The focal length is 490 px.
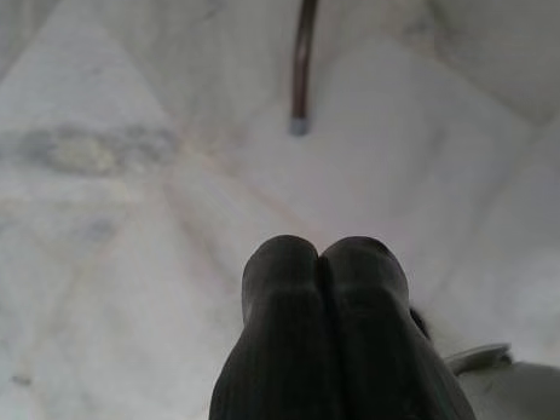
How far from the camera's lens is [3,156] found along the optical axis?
762 mm

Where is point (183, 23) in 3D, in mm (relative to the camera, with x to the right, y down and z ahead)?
(-139, -266, 727)

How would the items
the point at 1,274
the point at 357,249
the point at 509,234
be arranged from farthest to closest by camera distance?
the point at 1,274, the point at 509,234, the point at 357,249

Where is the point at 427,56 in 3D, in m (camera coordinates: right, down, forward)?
(0.190, -0.198, 0.651)

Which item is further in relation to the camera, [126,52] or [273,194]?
[126,52]

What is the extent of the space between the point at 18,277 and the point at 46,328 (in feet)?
0.288

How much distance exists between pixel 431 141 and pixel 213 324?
14.54 inches

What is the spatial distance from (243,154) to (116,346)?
0.317m

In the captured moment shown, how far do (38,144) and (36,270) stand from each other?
18.9cm

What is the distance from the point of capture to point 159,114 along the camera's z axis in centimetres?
71.0

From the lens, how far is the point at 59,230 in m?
0.715

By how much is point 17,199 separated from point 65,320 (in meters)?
0.198

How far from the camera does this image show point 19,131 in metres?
0.765

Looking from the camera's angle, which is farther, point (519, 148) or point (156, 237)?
point (156, 237)

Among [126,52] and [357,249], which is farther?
[126,52]

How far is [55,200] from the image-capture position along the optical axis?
725 mm

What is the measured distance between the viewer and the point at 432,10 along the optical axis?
662 mm

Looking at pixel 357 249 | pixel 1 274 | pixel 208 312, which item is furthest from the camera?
pixel 1 274

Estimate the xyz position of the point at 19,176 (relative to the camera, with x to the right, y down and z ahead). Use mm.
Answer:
(-390, -50, 746)

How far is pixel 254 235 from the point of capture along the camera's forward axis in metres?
0.658

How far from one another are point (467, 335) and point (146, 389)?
42.3 centimetres

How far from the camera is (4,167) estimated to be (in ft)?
2.482

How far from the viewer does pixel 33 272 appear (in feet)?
2.343
